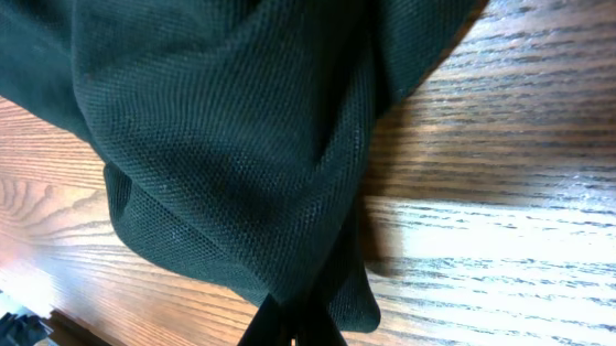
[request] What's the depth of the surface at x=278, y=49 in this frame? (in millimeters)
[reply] 73 mm
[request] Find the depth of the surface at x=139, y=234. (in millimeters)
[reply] 105 mm
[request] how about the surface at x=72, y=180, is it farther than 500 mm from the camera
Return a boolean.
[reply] false
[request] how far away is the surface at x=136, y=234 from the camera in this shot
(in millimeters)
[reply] 106 mm
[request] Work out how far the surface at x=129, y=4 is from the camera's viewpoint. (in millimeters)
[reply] 88 mm
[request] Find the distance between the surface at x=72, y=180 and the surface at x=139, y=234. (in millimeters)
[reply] 167 mm
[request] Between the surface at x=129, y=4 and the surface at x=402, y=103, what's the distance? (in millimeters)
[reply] 74 mm
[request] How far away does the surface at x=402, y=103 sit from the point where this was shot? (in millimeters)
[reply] 94 mm
